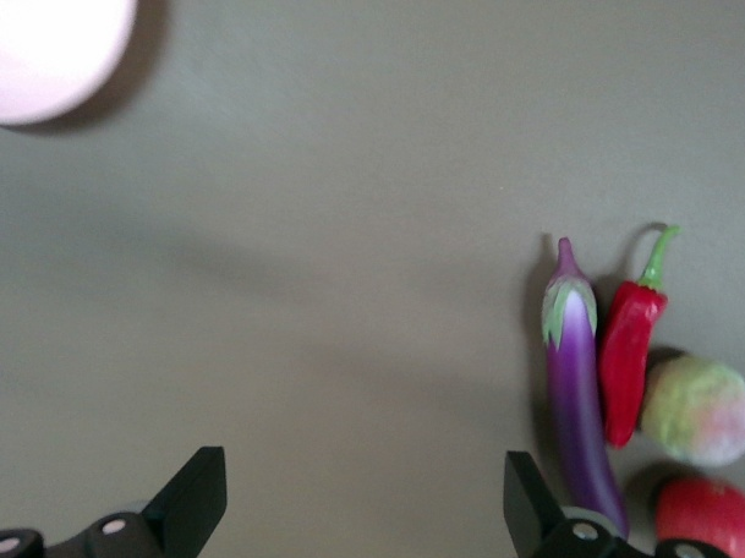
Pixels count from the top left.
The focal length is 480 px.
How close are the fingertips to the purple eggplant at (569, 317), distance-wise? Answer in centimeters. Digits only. 21.9
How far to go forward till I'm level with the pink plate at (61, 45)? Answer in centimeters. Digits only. 16.7
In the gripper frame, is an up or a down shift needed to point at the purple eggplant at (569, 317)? up
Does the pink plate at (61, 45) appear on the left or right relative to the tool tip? left
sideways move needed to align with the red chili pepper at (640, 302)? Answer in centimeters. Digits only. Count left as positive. -18.4
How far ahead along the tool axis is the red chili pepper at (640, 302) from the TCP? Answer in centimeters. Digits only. 17.6
